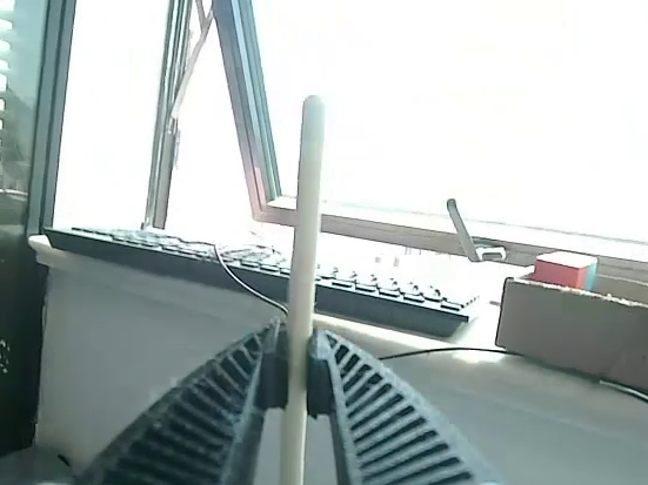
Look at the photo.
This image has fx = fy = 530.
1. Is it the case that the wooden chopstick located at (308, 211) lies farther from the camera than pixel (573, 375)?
no
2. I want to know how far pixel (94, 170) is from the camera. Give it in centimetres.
70.5 cm
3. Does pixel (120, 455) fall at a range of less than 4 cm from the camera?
no
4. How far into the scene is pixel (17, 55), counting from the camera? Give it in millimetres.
598 mm
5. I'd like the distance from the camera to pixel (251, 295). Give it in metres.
0.452 m
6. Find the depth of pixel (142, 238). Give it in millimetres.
545 mm
